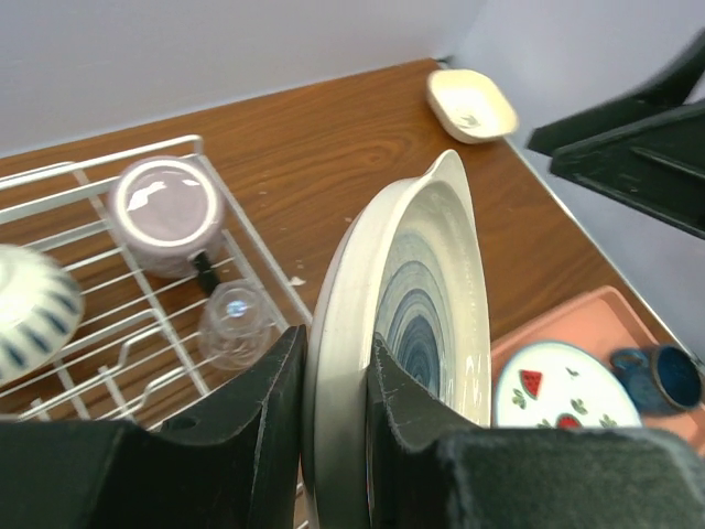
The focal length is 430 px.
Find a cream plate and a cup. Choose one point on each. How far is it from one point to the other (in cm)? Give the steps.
Cream plate: at (552, 386), depth ~ 50.0 cm
Cup: at (659, 375), depth ~ 51.5 cm
Offset in the image plane ~ 13.8 cm
Depth offset = 51.5 - 50.0 = 1.5 cm
Distance = sqrt(offset in the image plane**2 + depth offset**2) = sqrt(13.8**2 + 1.5**2) = 13.9 cm
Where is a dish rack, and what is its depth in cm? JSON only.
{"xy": [133, 364], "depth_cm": 38.8}
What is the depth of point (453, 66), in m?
0.823
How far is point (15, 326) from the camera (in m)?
0.290
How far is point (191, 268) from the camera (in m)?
0.369
